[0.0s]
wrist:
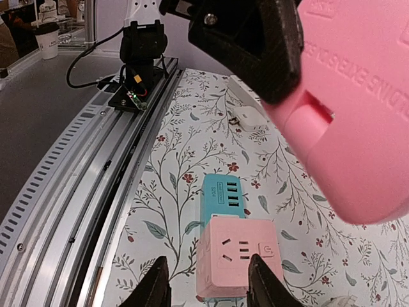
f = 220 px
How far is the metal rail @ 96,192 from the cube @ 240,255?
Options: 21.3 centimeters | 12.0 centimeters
21.3 centimeters
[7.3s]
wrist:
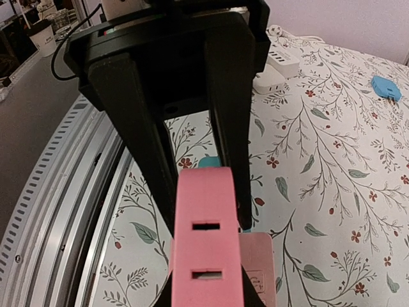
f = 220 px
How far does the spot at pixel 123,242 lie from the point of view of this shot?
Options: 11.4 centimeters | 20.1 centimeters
20.1 centimeters
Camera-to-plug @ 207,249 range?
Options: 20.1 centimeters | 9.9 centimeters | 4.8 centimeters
4.8 centimeters
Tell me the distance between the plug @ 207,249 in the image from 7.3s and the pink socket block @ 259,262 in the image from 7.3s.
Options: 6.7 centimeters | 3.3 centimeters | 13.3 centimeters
6.7 centimeters
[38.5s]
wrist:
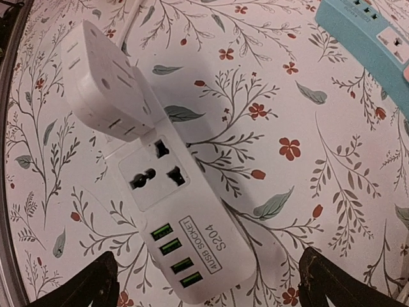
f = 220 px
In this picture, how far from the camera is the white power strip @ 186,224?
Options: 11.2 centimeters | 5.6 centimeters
11.2 centimeters
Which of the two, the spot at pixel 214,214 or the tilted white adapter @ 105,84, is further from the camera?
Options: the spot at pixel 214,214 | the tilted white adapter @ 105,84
the spot at pixel 214,214
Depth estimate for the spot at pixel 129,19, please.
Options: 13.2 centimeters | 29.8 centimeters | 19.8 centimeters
19.8 centimeters
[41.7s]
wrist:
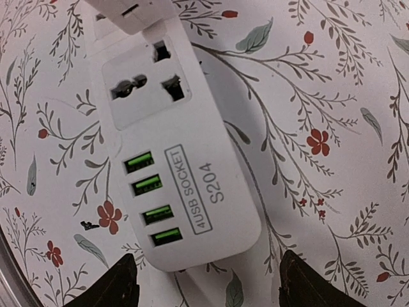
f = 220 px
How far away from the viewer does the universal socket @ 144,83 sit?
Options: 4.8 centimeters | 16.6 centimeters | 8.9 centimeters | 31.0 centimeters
8.9 centimeters
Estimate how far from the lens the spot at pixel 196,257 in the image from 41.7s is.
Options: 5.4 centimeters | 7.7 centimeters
7.7 centimeters
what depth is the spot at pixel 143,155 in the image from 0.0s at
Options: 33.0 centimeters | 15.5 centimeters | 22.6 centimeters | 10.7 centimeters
33.0 centimeters
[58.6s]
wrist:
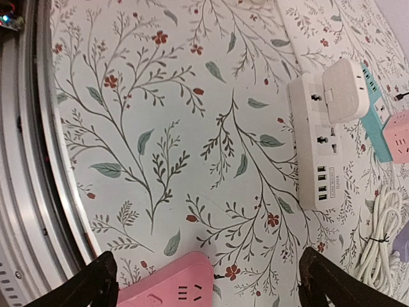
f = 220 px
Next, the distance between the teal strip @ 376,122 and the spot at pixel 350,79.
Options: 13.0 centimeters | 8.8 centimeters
13.0 centimeters
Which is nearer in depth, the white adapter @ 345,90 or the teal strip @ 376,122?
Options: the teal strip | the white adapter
the white adapter
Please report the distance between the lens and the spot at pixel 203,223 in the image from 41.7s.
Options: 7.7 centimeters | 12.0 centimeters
7.7 centimeters
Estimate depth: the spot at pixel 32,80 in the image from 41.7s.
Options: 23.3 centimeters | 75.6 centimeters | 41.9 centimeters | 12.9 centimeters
12.9 centimeters
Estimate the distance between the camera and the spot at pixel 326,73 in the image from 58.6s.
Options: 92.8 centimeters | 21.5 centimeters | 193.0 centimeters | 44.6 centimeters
21.5 centimeters
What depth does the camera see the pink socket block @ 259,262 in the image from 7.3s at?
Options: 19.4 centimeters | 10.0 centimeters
10.0 centimeters
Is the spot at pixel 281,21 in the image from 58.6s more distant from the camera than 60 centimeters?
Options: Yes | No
No
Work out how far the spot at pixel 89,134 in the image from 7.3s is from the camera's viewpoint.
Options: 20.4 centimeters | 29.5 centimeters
29.5 centimeters
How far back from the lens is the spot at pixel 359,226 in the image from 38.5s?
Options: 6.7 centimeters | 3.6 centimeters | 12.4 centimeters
12.4 centimeters
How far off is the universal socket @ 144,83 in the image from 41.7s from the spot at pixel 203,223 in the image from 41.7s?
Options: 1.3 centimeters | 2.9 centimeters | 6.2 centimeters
6.2 centimeters
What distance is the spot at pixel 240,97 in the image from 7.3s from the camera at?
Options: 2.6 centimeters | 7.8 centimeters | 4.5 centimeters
7.8 centimeters
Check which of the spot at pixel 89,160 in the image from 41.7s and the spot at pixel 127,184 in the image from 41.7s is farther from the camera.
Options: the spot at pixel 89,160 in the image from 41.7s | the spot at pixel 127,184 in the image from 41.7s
the spot at pixel 89,160 in the image from 41.7s
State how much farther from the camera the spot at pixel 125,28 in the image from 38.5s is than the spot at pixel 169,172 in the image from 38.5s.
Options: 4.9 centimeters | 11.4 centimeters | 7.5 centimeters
7.5 centimeters
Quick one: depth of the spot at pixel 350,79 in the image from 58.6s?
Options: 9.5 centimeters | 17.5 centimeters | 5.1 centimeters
17.5 centimeters
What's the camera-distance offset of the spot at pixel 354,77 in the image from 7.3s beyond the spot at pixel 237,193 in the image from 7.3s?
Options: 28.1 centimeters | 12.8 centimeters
28.1 centimeters
